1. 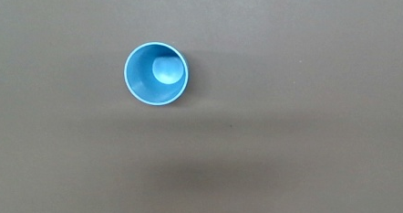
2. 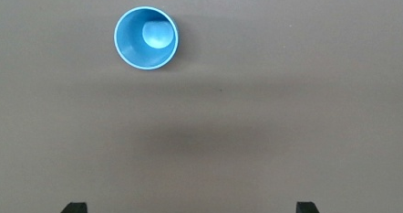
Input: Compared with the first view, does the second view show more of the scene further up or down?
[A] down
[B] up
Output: [A]
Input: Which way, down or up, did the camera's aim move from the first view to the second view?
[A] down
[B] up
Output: [A]
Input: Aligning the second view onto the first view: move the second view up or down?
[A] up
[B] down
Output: [B]
